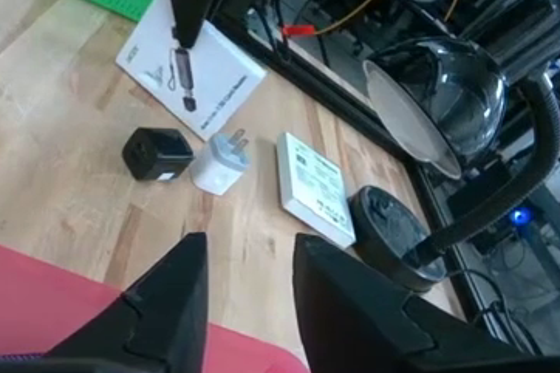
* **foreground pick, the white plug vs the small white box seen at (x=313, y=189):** the white plug
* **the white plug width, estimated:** 35 millimetres
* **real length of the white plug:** 56 millimetres
